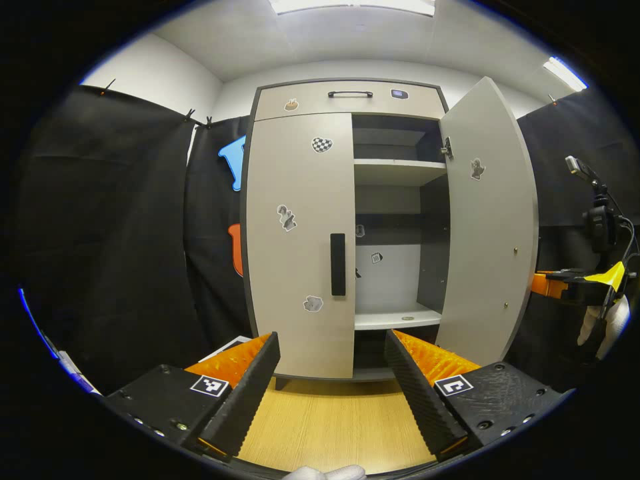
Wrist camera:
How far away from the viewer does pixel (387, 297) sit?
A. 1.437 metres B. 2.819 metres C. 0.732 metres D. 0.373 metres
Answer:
C.
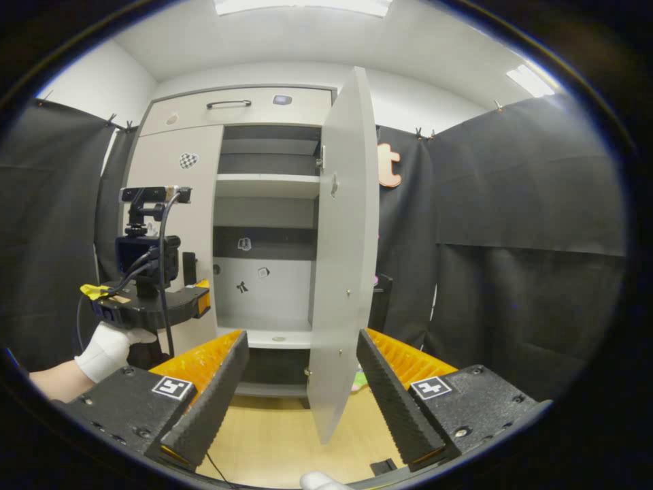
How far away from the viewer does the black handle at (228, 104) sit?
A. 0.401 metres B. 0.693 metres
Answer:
A.
